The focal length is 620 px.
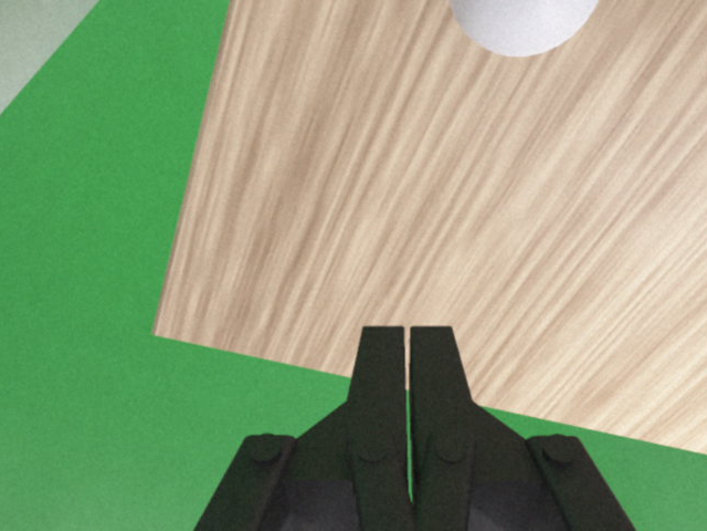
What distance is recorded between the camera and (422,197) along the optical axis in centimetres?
24.2

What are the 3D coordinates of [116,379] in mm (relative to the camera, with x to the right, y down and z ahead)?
(-573, 277, 1522)

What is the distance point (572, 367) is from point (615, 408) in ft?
0.161

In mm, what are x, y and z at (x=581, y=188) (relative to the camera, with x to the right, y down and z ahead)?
(90, -30, 240)

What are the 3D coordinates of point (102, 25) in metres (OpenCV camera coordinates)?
(-0.384, -0.366, 0.961)

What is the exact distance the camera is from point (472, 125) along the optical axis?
0.727 ft

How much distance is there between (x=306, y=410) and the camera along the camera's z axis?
1.620 meters

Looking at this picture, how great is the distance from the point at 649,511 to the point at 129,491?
65.62 inches

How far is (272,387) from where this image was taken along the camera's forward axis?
155.3 cm

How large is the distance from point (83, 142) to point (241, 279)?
0.950 meters

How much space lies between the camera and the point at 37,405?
1.582 meters

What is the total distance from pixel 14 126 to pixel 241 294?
38.79 inches

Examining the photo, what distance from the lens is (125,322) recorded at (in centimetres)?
139.1

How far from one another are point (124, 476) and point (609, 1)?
1908 millimetres

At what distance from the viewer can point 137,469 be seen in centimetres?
178.8

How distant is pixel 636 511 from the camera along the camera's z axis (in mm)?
2027

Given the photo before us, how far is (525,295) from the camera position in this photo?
279 mm

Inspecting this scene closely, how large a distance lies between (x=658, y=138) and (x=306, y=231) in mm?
140
